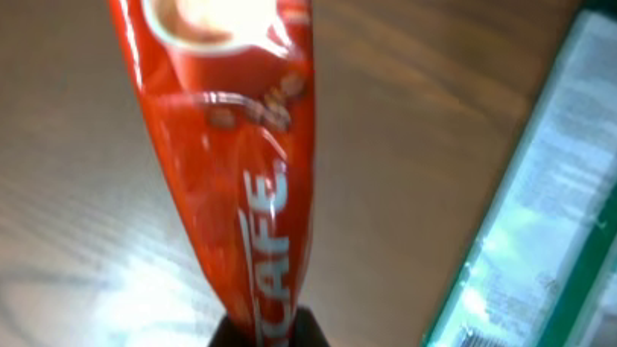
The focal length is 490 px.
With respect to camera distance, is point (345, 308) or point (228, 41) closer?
point (228, 41)

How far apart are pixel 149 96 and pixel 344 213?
0.247 meters

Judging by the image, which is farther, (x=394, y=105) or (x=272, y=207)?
(x=394, y=105)

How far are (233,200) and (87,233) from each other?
0.904ft

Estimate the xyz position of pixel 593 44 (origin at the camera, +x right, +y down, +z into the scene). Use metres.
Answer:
(0.161, -0.073, 0.296)

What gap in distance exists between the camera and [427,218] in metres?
0.313

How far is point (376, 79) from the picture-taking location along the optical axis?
0.306 m

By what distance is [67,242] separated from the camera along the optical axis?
1.031ft

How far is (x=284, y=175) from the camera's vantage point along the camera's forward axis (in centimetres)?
7.6

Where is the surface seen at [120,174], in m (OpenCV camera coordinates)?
(-0.122, 0.000, 0.310)

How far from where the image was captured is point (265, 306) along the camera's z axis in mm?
78

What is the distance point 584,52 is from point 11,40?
35.1cm

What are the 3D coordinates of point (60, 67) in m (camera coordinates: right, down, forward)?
(-0.161, -0.069, 0.304)

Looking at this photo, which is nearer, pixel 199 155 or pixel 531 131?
pixel 199 155

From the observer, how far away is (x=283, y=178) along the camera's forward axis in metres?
0.076

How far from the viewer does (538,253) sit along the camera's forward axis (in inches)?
11.83

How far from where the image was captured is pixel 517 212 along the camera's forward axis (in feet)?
0.986

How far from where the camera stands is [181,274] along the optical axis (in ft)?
1.037

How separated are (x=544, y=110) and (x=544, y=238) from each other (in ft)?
0.243

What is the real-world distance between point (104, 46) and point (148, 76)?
264mm

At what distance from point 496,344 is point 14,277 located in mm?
312
